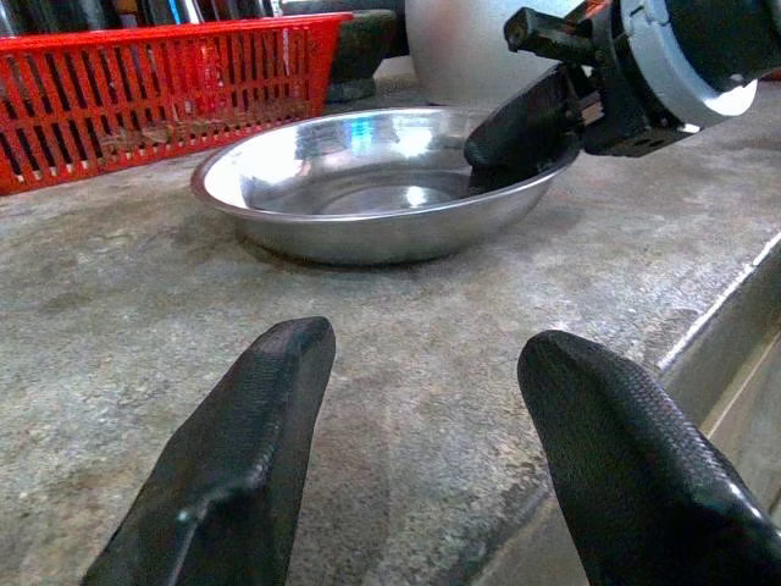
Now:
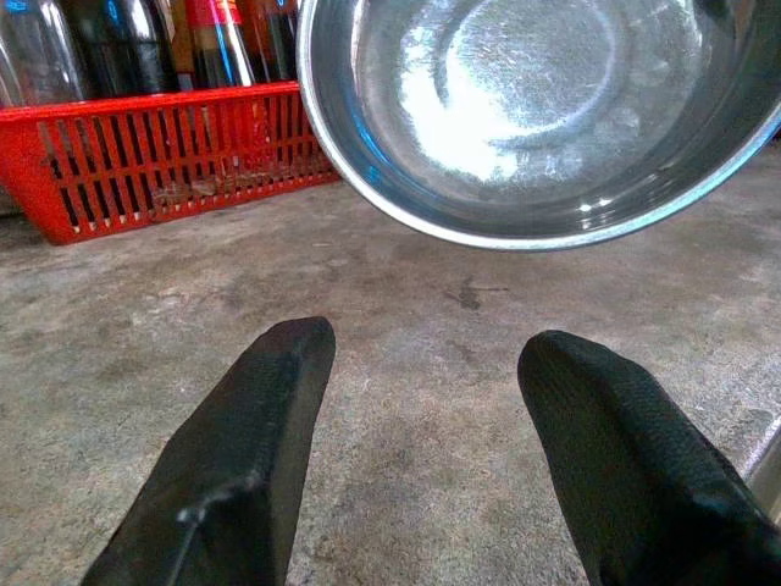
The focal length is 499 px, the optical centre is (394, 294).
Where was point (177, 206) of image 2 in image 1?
[128, 155]
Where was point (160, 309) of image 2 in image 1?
[107, 248]
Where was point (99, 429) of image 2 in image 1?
[38, 354]
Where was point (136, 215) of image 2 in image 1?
[83, 163]
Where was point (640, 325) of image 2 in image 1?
[583, 243]
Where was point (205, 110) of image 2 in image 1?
[151, 49]
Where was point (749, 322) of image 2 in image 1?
[688, 237]
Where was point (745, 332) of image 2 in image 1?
[682, 246]
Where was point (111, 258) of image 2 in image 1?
[58, 205]
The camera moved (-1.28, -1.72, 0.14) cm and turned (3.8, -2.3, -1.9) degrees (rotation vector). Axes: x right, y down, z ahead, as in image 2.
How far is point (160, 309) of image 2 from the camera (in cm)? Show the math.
Match in image 1: (107, 248)
Lens distortion: small
Without the rotation = (107, 248) rotated by (-3.8, 2.3, 1.9) degrees = (135, 273)
Shift in y = 273 − 309 = -36 px
Pixels from centre = 273 − 294 = -21 px
Depth = (focal length × move down − pixels from centre × move ahead) ÷ shift = (499 × (-1.72) − (-21) × 0.14) ÷ (-36) = (-858.28 − (-2.94)) ÷ (-36) = -855.34 ÷ (-36) = 23.8 cm
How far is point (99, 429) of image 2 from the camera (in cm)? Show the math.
Match in image 1: (38, 354)
Lens distortion: small
Without the rotation = (38, 354) rotated by (-3.8, 2.3, 1.9) degrees = (62, 374)
Shift in y = 374 − 429 = -55 px
Pixels from centre = 374 − 294 = 80 px
Depth = (focal length × move down − pixels from centre × move ahead) ÷ shift = (499 × (-1.72) − 80 × 0.14) ÷ (-55) = (-858.28 − 11.2) ÷ (-55) = -869.48 ÷ (-55) = 15.8 cm
